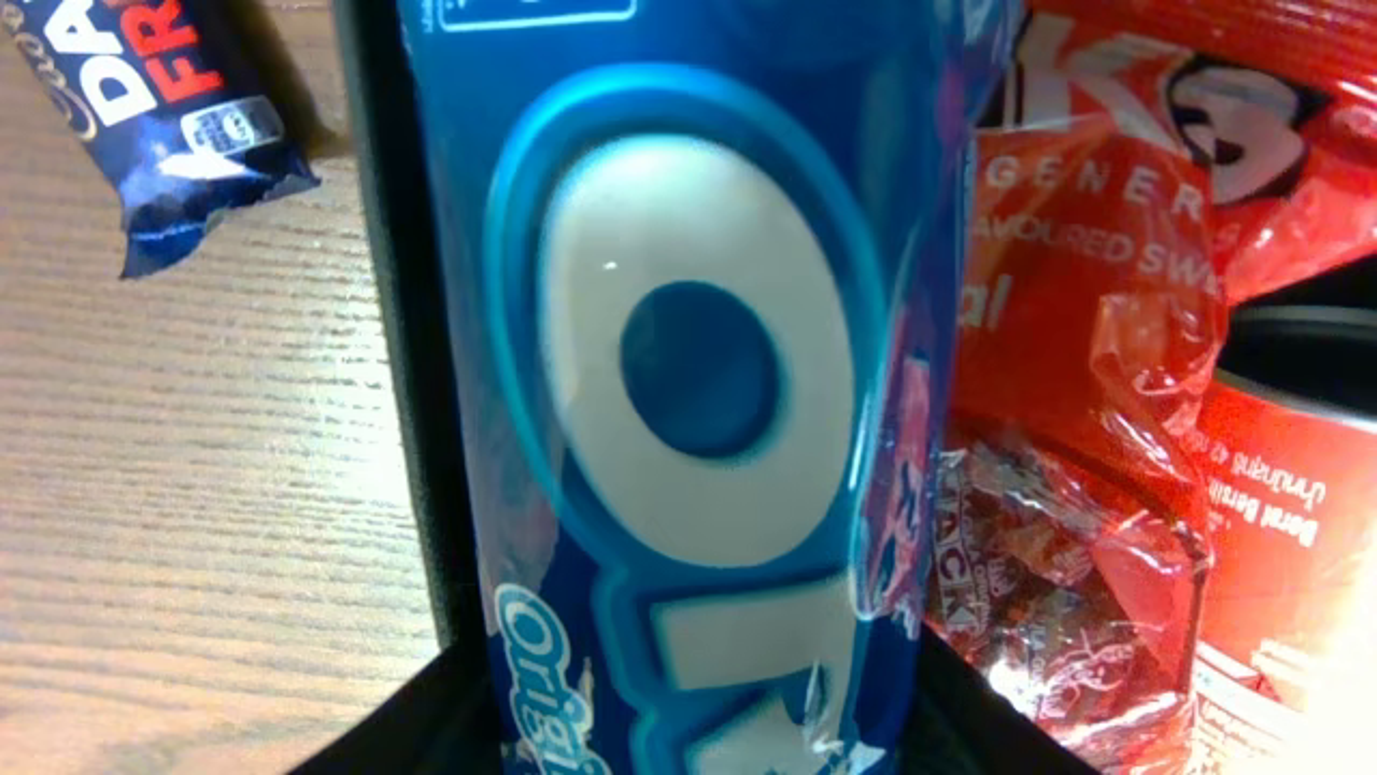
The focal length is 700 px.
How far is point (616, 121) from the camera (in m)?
0.05
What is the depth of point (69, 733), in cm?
19.2
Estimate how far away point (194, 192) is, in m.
0.12
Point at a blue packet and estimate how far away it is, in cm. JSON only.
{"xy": [140, 67], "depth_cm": 11.0}
